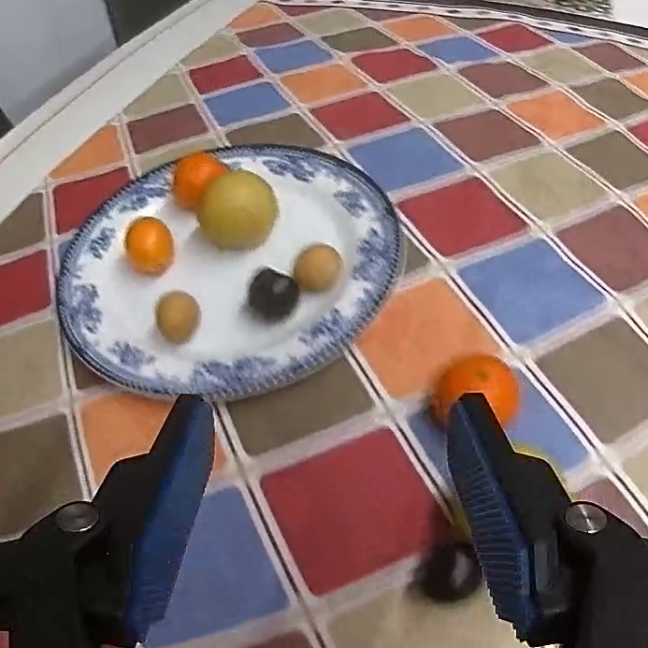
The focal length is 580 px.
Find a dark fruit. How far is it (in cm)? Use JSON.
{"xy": [449, 573], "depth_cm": 19.3}
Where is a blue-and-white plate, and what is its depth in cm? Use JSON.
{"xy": [236, 353], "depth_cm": 30.0}
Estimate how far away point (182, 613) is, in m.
0.204
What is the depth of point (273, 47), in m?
0.603
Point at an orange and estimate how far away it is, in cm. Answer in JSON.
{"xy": [474, 375], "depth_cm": 24.7}
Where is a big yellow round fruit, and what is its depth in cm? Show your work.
Position in the image: (236, 214)
Edge pixels: (219, 247), (255, 174)
Apparent size = √((255 - 219)² + (247 - 174)²) = 81 px
Actual size ≈ 4.9 cm
Distance = focal length · actual size / apparent size = 580 · 4.9 / 81 = 35.1 cm
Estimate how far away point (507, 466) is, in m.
0.093
